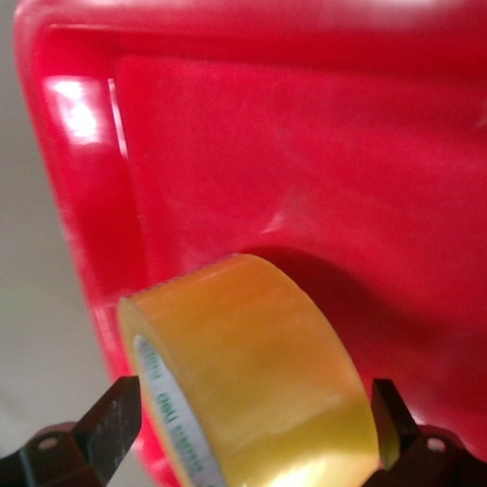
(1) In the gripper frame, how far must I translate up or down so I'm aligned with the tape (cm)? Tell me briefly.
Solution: Roughly 3.0 cm up.
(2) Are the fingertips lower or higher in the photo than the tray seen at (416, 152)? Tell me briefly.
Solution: In the photo, the fingertips appear lower than the tray seen at (416, 152).
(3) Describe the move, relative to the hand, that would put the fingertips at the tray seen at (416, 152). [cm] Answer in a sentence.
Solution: It's 5.0 cm right, 9.2 cm up and 3.4 cm back.
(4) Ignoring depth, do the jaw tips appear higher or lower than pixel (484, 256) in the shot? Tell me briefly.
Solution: In the shot, the jaw tips appear lower than pixel (484, 256).
